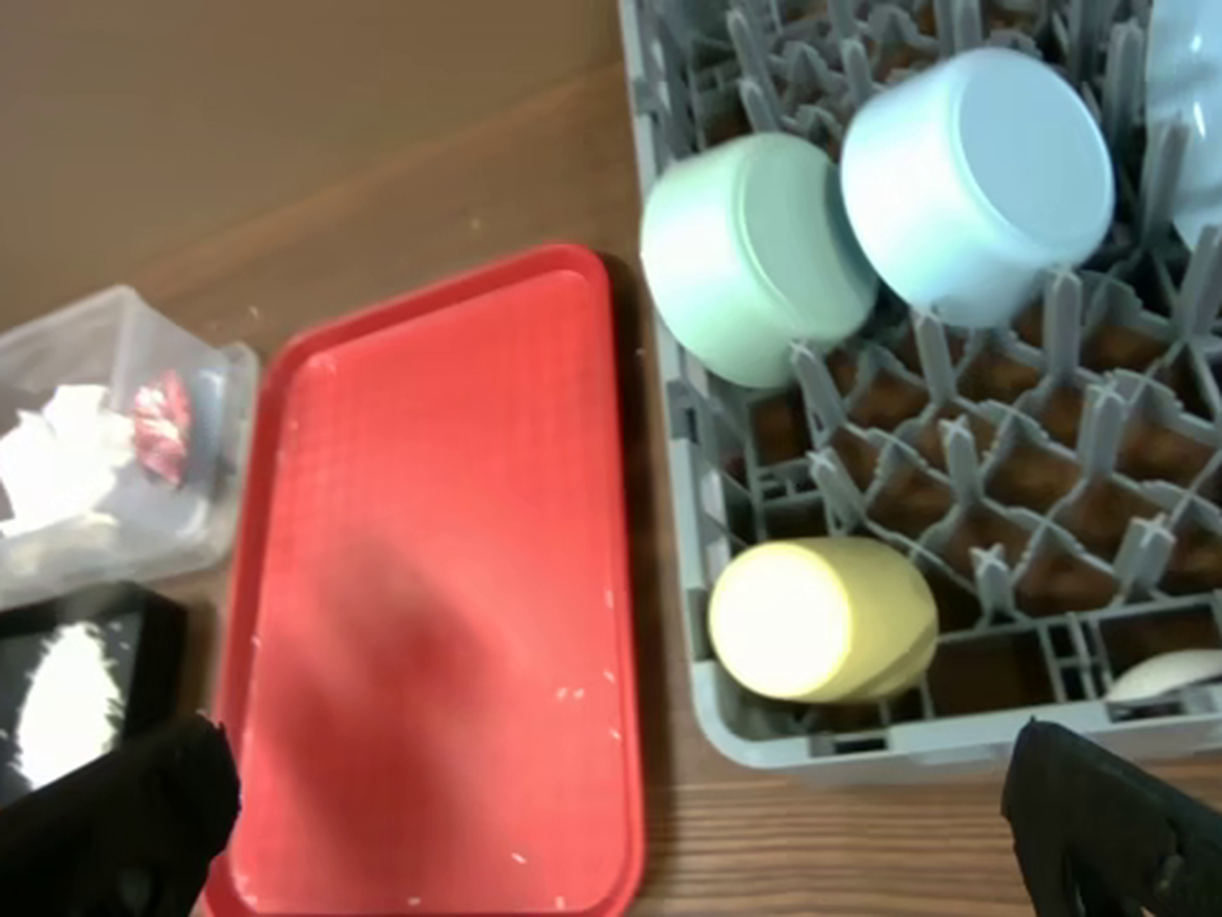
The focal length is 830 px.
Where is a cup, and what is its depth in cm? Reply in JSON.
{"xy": [976, 156], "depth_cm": 32.2}
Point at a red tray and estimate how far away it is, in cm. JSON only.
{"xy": [428, 691], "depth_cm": 48.7}
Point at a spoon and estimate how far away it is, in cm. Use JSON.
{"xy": [1187, 666], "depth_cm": 30.4}
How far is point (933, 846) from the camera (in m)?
0.350
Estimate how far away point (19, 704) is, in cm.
64.9
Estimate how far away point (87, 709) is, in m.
0.610
